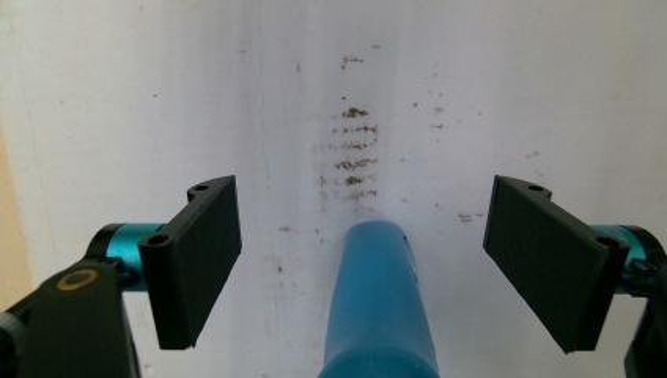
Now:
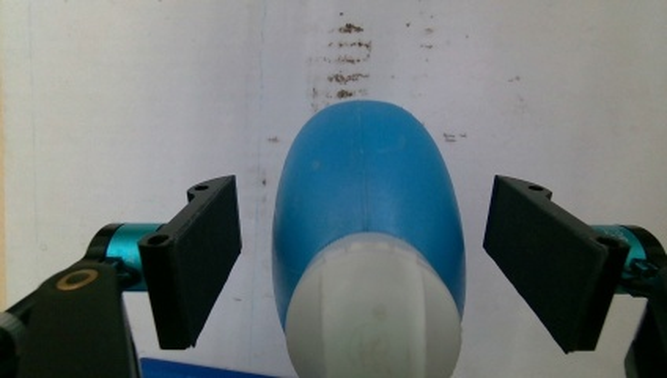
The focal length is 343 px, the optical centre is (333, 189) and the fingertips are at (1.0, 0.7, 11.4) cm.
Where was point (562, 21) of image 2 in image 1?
[584, 90]
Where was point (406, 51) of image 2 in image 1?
[415, 132]
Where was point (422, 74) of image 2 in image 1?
[433, 156]
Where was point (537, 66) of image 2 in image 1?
[557, 140]
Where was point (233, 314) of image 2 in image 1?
out of view
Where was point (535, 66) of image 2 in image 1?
[555, 140]
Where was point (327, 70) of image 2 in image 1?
[334, 157]
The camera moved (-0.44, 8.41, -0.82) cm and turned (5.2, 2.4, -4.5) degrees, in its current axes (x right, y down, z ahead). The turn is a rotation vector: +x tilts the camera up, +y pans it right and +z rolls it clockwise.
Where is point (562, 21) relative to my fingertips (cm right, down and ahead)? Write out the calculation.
Match in image 1: (584, 90)
Lens distortion: small
Corrected for the turn = (584, 90) rotated by (-5.2, -2.4, 4.5) degrees = (564, 144)
Shift in y = 144 − 21 = 123 px
Pixels from centre = 144 − 189 = -45 px
Depth = (focal length × move down − pixels from centre × move ahead) / shift = (343 × 8.41 − (-45) × (-0.82)) / 123 = (2884.63 − 36.9) / 123 = 2847.73 / 123 = 23.2 cm
Right of the camera ≈ 15.7 cm
Down from the camera ≈ -11.5 cm
From the fingertips = (right, down, depth) − fingertips = (15.7, -11.5, 23.2) − (1.0, 0.7, 11.4) = (14.7, -12.2, 11.8) cm
Is that point where the fingertips would close? no
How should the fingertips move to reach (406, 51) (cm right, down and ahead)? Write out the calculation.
Match in image 1: (415, 132)
Lens distortion: small
Corrected for the turn = (415, 132) rotated by (-5.2, -2.4, 4.5) degrees = (402, 170)
Shift in y = 170 − 51 = 119 px
Pixels from centre = 170 − 189 = -19 px
Depth = (focal length × move down − pixels from centre × move ahead) / shift = (343 × 8.41 − (-19) × (-0.82)) / 119 = (2884.63 − 15.58) / 119 = 2869.05 / 119 = 24.1 cm
Right of the camera = (x − centre x) × depth / focal length = (406 − 333) × 24.1 / 343 = 5.1 cm
Down from the camera = (y − centre y) × depth / focal length = (51 − 189) × 24.1 / 343 = -9.7 cm
From the fingertips = (right, down, depth) − fingertips = (5.1, -9.7, 24.1) − (1.0, 0.7, 11.4) = (4.1, -10.4, 12.7) cm
Is that point where the fingertips would close? no
